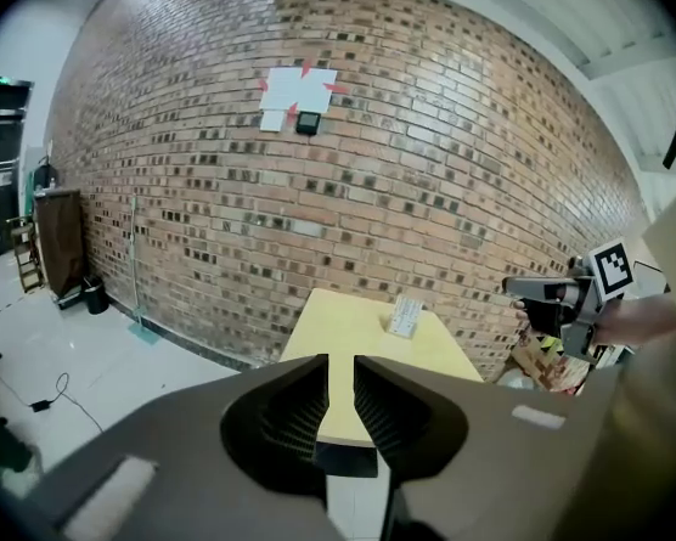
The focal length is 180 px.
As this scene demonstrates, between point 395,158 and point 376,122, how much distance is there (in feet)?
0.548

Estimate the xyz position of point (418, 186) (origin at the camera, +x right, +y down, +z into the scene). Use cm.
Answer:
(32.8, -34.2, 67.2)

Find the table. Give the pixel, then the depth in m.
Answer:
(349, 328), 0.597 m

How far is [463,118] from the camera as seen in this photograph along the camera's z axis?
0.551 m

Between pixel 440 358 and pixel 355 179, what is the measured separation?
72.4cm

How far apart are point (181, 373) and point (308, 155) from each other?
147.1 cm

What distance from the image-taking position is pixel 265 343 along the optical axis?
3.195 ft

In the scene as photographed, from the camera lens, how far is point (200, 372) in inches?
37.41

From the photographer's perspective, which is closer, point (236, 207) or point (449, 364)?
point (449, 364)

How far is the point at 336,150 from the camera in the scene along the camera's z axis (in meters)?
0.645

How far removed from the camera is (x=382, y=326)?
2.143 feet

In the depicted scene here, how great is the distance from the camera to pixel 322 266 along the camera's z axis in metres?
0.807

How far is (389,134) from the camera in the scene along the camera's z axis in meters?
0.611

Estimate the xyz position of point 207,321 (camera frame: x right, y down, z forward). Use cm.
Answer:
(-79.6, 31.1, 95.7)

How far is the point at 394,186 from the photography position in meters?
0.679

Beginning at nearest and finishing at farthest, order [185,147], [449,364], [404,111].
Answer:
[449,364], [404,111], [185,147]

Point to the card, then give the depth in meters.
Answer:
(405, 316), 0.606 meters

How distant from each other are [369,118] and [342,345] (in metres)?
0.830

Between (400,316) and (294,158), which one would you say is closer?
(400,316)
